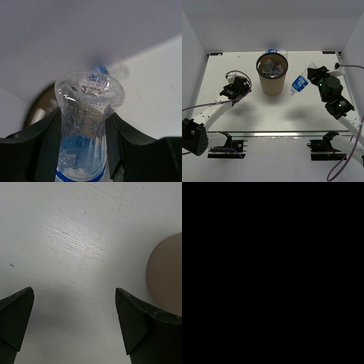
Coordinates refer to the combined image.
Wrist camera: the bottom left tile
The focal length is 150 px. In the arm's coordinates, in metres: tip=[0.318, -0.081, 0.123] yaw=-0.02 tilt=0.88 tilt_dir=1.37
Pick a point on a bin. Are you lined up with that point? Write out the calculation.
Bin: pixel (176, 277)
Spot straight below the gripper: (63, 282)
Error right in the image ≈ 0.149 m
Error up in the image ≈ 0.012 m
Image right, in the arm's axes = (cos(yaw), sin(yaw)) = (cos(-0.02), sin(-0.02)) = (1.000, -0.020)
Image up, in the arm's axes = (-sin(yaw), cos(yaw)) = (0.020, 1.000)
Move = error right × image right + error up × image up = 0.149 × (1.000, -0.020) + 0.012 × (0.020, 1.000) = (0.149, 0.009) m
Target = tip + move = (0.318, -0.081) + (0.149, 0.009) = (0.467, -0.072) m
Length of the move = √(0.149² + 0.009²) = 0.149 m
Lined up (within 0.02 m)? 0.149 ≥ 0.02, so no
